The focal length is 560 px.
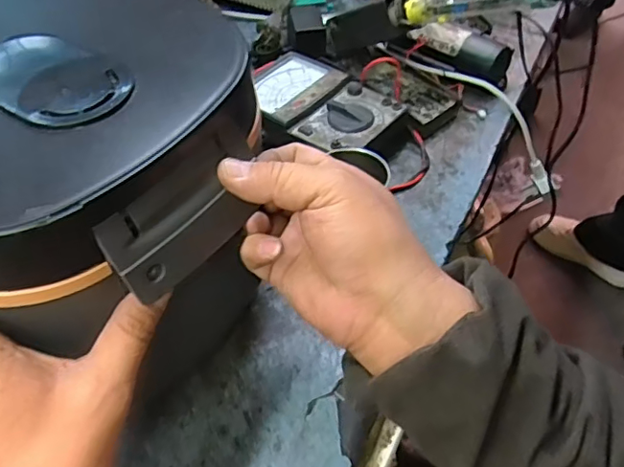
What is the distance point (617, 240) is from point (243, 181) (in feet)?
4.707

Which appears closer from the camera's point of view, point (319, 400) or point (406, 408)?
point (406, 408)

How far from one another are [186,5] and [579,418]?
0.330 m

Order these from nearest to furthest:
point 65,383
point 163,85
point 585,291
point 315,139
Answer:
point 65,383 < point 163,85 < point 315,139 < point 585,291

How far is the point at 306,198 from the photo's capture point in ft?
0.973

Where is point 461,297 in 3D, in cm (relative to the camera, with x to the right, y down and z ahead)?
(7.7, 3.3, 29.3)

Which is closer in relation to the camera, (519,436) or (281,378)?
(519,436)

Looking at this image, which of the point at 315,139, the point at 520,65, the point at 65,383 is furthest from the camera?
the point at 520,65

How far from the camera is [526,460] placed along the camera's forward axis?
0.279 m

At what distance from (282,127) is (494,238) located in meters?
0.958

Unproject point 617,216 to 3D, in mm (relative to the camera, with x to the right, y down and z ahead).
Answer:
(756, -42, 1439)

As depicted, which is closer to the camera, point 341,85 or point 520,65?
point 341,85

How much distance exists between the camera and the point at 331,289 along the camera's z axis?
0.994 feet

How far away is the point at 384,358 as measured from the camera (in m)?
0.301

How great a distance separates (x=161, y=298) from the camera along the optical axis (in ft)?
0.977

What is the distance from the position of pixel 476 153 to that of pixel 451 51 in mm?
142

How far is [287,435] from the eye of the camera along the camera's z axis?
1.340 feet

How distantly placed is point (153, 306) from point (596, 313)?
4.431 ft

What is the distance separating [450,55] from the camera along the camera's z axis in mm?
671

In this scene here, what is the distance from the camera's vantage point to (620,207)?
4.653 feet

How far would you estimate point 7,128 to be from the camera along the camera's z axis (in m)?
0.274

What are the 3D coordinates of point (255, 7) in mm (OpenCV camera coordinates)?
(-82, -325, 800)

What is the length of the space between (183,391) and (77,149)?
23.4cm
